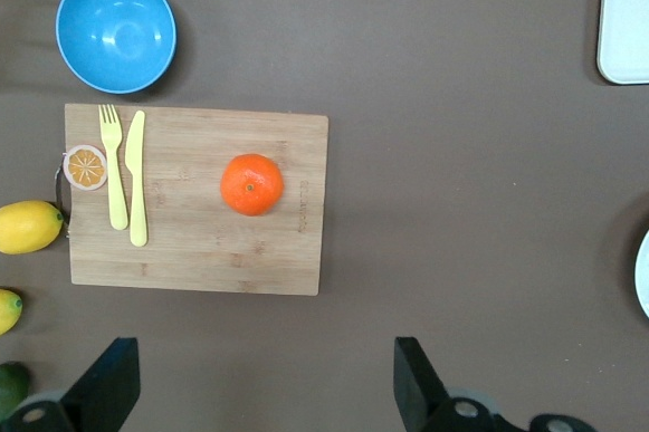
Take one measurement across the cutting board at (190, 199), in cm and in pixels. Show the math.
Actual size ≈ 32.5 cm
Endpoints: (71, 193), (323, 206)
Size in pixels = sqrt((323 - 71)^2 + (206 - 193)^2) = 252 px
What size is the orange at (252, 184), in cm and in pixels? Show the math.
Actual size ≈ 7.3 cm
Endpoints: (220, 184), (283, 184)
Size in pixels = 283 - 220 = 63 px
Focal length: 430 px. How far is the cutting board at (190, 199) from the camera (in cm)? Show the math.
Depth = focal length * actual size / size in pixels = 430 * 32.5 / 252 = 55.5 cm
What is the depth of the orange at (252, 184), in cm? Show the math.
Depth = focal length * actual size / size in pixels = 430 * 7.3 / 63 = 49.8 cm
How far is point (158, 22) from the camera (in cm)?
51.4
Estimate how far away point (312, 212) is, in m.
0.561
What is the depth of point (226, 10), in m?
0.532
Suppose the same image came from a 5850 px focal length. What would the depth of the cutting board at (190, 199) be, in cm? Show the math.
Depth = focal length * actual size / size in pixels = 5850 * 32.5 / 252 = 754.5 cm
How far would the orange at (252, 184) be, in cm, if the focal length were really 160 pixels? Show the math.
Depth = focal length * actual size / size in pixels = 160 * 7.3 / 63 = 18.5 cm
